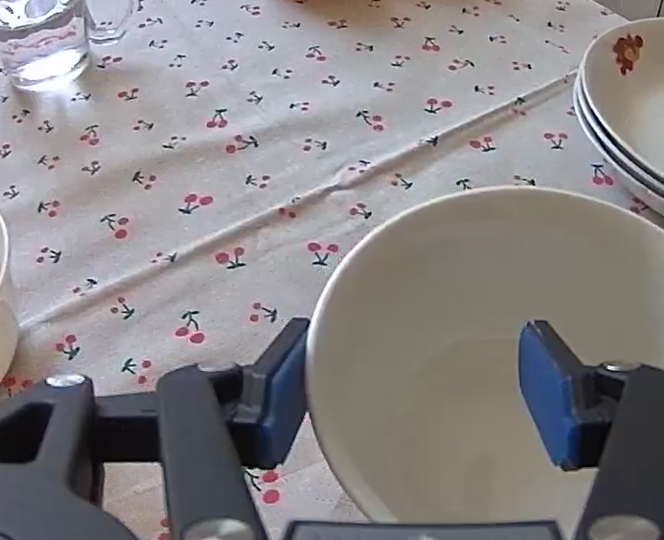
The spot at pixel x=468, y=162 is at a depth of 35.4 centimetres.
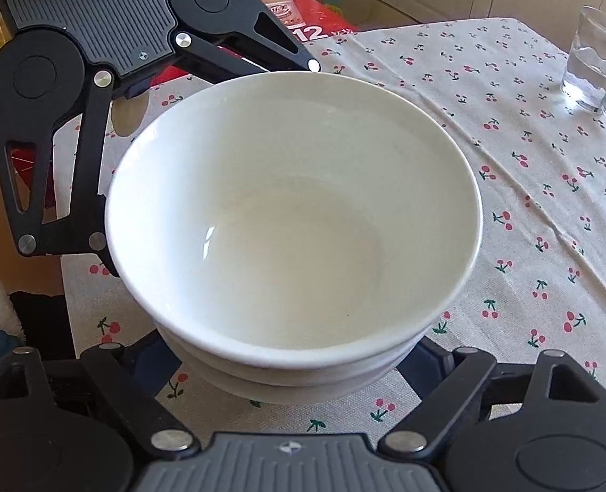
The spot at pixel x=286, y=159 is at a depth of 14.3 centimetres.
